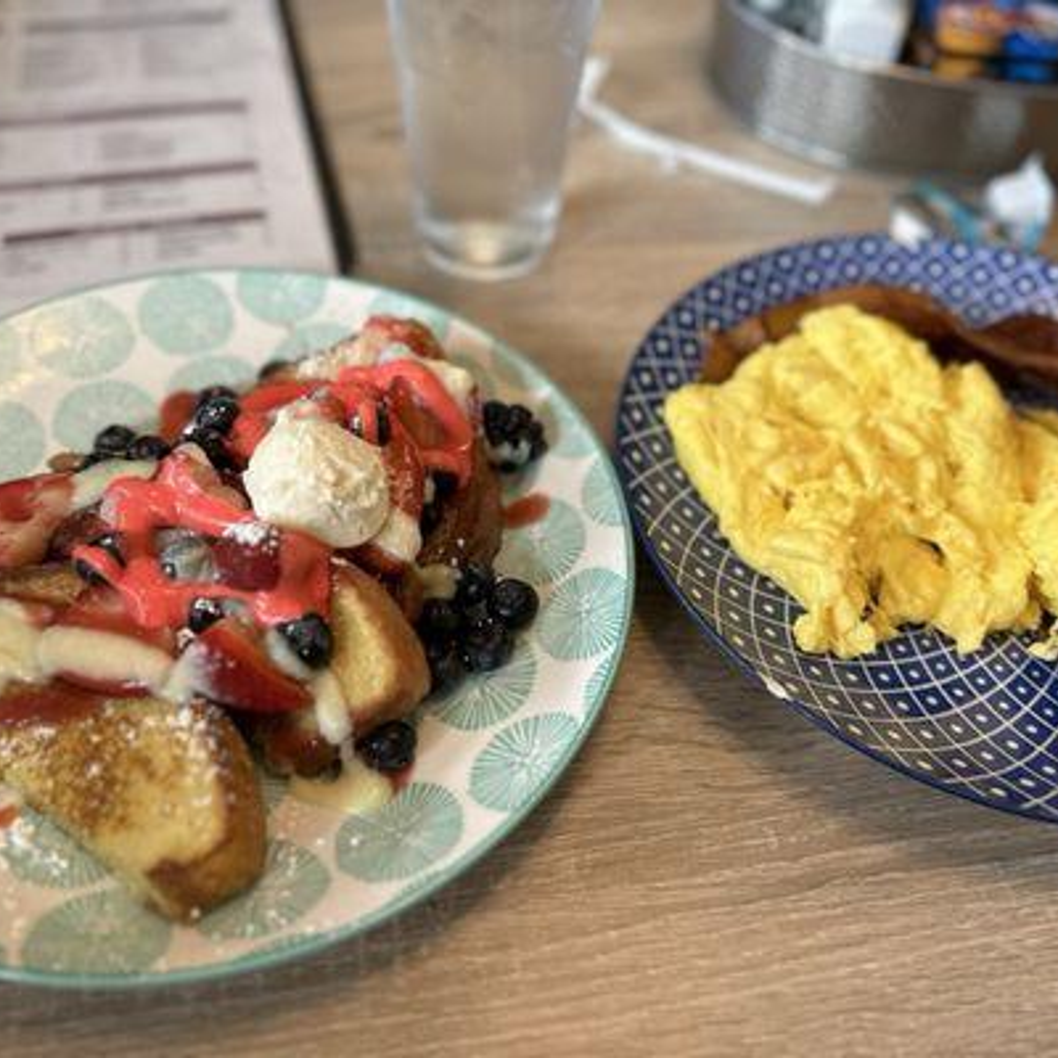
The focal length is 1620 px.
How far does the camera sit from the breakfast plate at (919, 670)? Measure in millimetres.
493 millimetres
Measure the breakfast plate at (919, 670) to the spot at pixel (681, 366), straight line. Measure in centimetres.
14.6 centimetres
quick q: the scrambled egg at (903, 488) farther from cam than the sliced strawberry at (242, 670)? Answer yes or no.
yes
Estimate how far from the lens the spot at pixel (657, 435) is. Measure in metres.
0.547 metres
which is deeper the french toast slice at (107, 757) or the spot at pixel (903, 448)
the spot at pixel (903, 448)
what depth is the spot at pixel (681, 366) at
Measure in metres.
0.576 metres
